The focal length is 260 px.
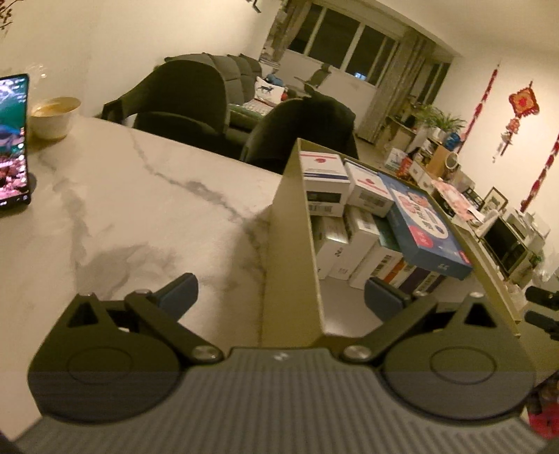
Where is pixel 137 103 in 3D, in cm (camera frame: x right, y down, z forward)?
(-61.7, -48.2, 91.5)

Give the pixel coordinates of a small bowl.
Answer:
(54, 116)

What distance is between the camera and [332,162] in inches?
12.25

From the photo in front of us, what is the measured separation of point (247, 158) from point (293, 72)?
4.27 metres

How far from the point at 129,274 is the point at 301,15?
489.9cm

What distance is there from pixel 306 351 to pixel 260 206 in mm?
336

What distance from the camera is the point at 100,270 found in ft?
0.67

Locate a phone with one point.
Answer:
[12, 139]

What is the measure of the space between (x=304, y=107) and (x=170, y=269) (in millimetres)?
811

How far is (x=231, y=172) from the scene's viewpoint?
1.441 ft

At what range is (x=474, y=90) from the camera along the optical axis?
2.52 metres

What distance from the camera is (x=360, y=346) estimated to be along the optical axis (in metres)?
0.06

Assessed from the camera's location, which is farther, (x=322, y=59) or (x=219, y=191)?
(x=322, y=59)

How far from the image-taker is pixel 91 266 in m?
0.20

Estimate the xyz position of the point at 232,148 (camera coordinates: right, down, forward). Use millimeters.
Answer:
(-212, -291, 1078)

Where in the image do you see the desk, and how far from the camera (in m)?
(146, 209), 0.294 m

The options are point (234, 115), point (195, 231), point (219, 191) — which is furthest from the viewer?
point (234, 115)

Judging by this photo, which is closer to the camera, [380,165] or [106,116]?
[106,116]

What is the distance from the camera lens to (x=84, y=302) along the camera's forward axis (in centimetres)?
6.9

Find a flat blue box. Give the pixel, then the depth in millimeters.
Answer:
[424, 227], 280 millimeters

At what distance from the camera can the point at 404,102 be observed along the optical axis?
14.334 ft

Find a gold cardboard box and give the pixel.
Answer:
(291, 244)
